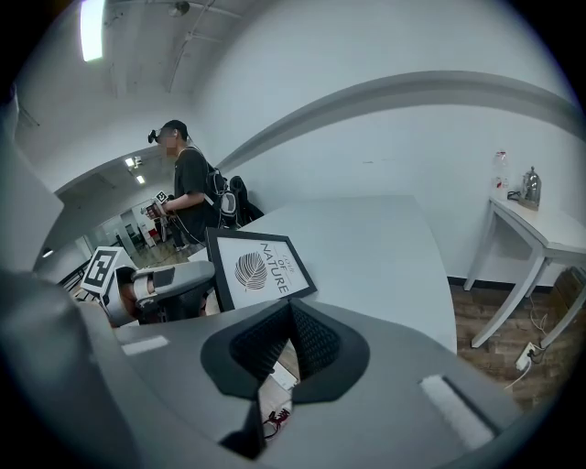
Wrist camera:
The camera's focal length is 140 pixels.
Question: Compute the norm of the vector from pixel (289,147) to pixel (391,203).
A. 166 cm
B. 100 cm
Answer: B

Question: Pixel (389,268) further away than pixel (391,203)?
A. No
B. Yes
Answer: A

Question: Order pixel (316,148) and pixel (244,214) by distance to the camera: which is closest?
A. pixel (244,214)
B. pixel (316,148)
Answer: B

